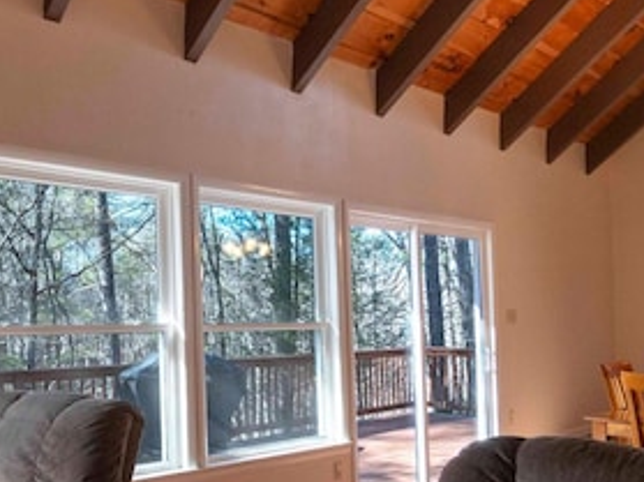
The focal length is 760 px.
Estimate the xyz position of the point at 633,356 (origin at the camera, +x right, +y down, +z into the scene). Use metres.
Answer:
(2.82, 1.10, 7.47)

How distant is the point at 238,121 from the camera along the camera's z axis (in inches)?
166

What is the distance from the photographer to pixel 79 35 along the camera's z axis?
11.4ft

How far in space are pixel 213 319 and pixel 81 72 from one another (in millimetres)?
1437

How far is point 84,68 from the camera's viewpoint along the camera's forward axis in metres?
3.49

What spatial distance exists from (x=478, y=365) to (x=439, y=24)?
8.45 feet

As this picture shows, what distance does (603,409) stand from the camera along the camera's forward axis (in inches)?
288

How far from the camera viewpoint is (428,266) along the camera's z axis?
18.4 ft

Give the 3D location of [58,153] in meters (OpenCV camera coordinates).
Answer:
(-1.18, -0.39, 3.32)

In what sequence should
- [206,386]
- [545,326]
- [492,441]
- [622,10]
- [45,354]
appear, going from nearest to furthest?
[492,441]
[45,354]
[206,386]
[622,10]
[545,326]

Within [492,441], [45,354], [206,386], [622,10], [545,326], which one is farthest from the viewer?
[545,326]

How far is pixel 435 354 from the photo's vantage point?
18.3 feet

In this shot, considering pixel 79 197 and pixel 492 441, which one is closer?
pixel 492 441

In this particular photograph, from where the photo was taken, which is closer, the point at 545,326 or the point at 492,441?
the point at 492,441

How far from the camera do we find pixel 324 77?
4771mm

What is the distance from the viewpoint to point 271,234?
4.51 m

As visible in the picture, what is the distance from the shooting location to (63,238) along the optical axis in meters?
3.43

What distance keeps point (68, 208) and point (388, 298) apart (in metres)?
2.51

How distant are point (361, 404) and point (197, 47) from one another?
2.56 metres

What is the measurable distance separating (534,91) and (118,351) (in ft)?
12.8

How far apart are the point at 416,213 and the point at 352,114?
871 mm

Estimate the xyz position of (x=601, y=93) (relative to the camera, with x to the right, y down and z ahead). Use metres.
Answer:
(2.13, -1.12, 6.52)

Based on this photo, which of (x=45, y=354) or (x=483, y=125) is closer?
(x=45, y=354)
